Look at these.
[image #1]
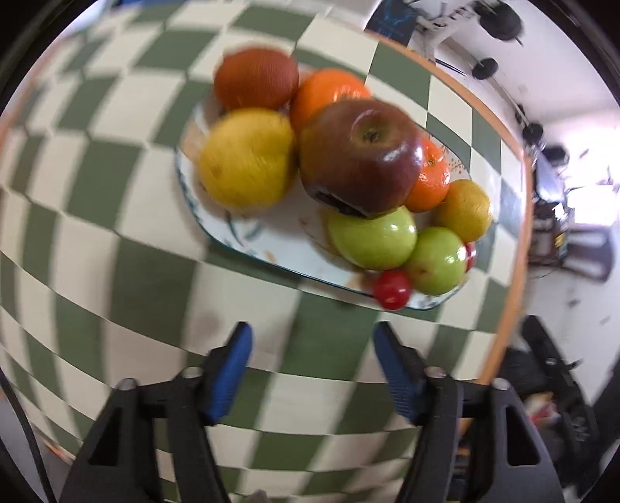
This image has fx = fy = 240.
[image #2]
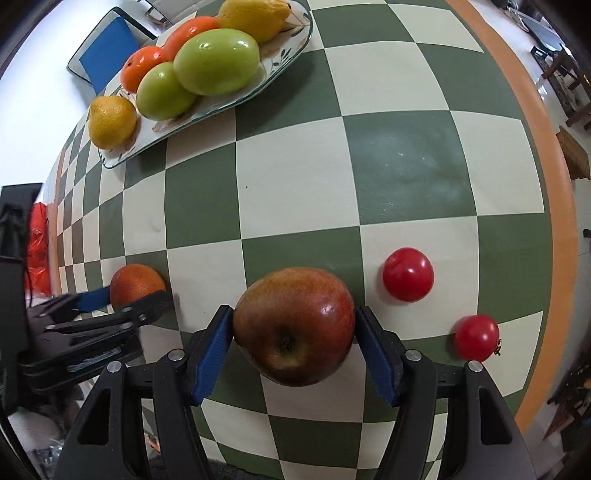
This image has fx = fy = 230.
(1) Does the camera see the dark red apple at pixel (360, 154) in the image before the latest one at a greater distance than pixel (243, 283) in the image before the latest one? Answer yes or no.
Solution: No
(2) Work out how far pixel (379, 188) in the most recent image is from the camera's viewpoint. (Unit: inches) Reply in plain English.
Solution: Estimated at 5 in.
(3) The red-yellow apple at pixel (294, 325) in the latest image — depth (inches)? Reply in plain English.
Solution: Its depth is about 4 in.
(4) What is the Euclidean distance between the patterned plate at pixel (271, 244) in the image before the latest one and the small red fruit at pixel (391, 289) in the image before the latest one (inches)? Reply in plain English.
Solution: Estimated: 3 in.
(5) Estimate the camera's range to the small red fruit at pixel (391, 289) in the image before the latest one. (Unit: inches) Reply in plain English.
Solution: The depth is 6 in.
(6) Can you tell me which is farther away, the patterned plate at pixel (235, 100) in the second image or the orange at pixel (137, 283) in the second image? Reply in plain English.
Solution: The orange.
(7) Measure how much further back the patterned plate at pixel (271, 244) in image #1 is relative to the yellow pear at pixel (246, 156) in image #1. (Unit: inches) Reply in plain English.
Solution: 2 in, approximately.
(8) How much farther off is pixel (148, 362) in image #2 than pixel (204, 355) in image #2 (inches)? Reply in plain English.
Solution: Roughly 5 in.
